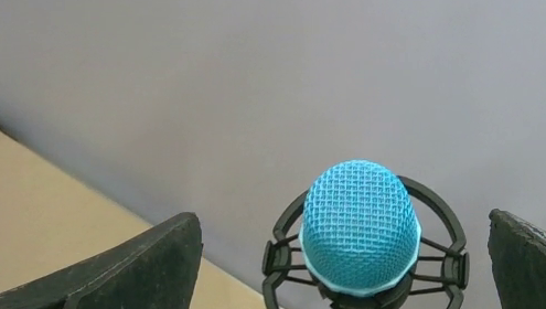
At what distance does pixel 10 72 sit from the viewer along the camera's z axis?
58.3 cm

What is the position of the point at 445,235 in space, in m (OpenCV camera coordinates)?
(0.147, 0.069, 0.391)

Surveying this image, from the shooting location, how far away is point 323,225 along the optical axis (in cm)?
17.2

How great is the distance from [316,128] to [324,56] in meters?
0.07

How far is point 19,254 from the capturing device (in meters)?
0.53

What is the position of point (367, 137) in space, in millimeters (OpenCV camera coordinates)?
(75, -13, 370)

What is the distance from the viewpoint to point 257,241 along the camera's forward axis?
0.53m

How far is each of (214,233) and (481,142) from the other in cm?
34.1

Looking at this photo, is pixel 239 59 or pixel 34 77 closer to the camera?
pixel 239 59

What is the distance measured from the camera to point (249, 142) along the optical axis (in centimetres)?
45.2

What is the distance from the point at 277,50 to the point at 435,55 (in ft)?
0.39

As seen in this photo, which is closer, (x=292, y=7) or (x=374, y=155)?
(x=292, y=7)

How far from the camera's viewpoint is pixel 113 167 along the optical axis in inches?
23.53

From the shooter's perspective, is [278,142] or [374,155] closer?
[374,155]

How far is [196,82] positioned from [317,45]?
0.13 metres

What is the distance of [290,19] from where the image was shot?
1.115 ft

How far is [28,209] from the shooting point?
0.56 meters

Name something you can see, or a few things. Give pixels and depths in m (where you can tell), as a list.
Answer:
- black shock mount (443, 263)
- blue microphone (360, 208): 0.171 m
